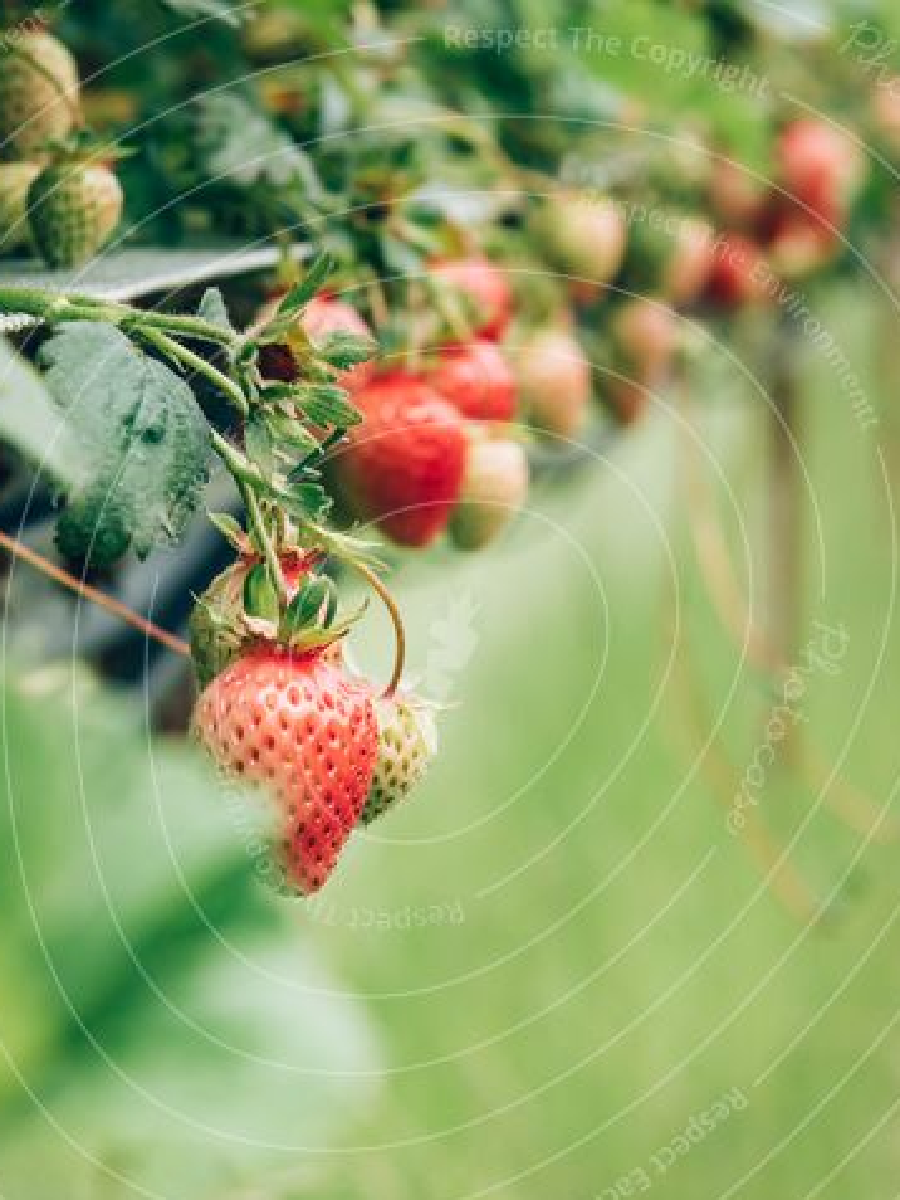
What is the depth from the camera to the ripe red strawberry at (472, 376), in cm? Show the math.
Opposite edges: (430, 379), (516, 379)
Real size across the view ~ 2.4 cm
Size in the image = 516 - 430 = 86 px
Focal length ~ 1940 px
Depth = focal length * real size / size in the image = 1940 * 2.4 / 86 = 54.1 cm
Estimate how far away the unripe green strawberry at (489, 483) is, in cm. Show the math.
Opposite edges: (506, 434), (475, 552)
Real size across the view ~ 3.4 cm
Size in the image = sqrt((506 - 475)**2 + (552 - 434)**2) = 122 px
Depth = focal length * real size / size in the image = 1940 * 3.4 / 122 = 54.1 cm
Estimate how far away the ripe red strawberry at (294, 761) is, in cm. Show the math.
Opposite edges: (292, 649), (292, 892)
Real size across the view ~ 5.0 cm
Size in the image = 892 - 649 = 243 px
Depth = focal length * real size / size in the image = 1940 * 5.0 / 243 = 39.9 cm
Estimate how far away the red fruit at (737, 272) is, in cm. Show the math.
Opposite edges: (735, 234), (735, 311)
Real size across the view ~ 4.1 cm
Size in the image = 311 - 234 = 77 px
Depth = focal length * real size / size in the image = 1940 * 4.1 / 77 = 103.3 cm
